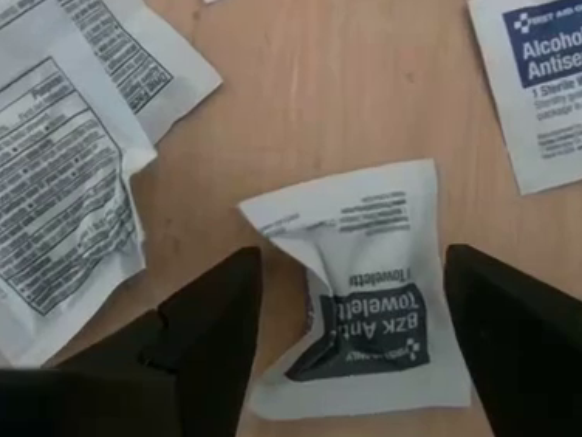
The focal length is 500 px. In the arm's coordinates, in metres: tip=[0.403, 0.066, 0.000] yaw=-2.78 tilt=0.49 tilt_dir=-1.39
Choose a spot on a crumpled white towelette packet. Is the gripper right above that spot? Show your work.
Crumpled white towelette packet: pixel (356, 284)
Where the gripper would land: (349, 261)
Gap right in the picture ≈ 0.001 m
Gap up in the picture ≈ -0.005 m
Picture right, in the arm's axes = (cos(yaw), sin(yaw)) = (cos(-2.78), sin(-2.78)) = (-0.935, -0.354)
Picture up, in the arm's axes = (-sin(yaw), cos(yaw)) = (0.354, -0.935)
Move = gap right × picture right + gap up × picture up = 0.001 × (-0.935, -0.354) + (-0.005) × (0.354, -0.935) = (-0.003, 0.004) m
New position = tip + move = (0.403, 0.066) + (-0.003, 0.004) = (0.400, 0.070) m
Length of the move = √((-0.003)² + 0.004²) = 0.005 m
Lined up (within 0.02 m)? 0.005 < 0.02, so yes
